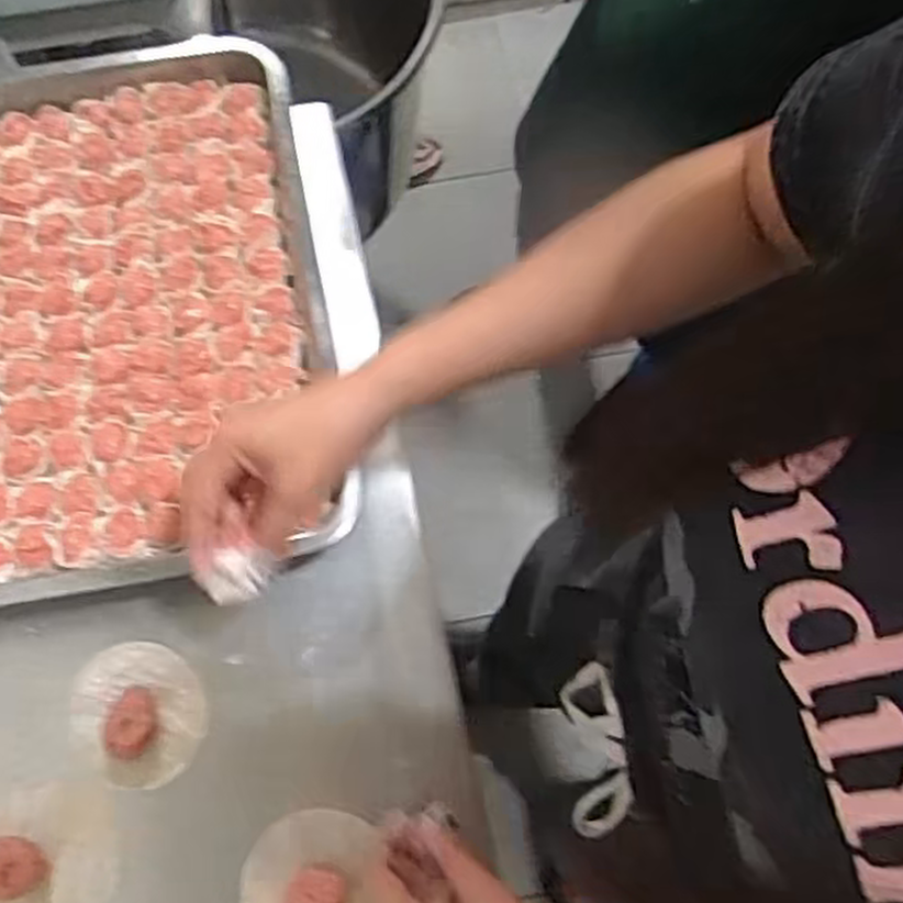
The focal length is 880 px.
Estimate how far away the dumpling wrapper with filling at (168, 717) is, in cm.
53.2
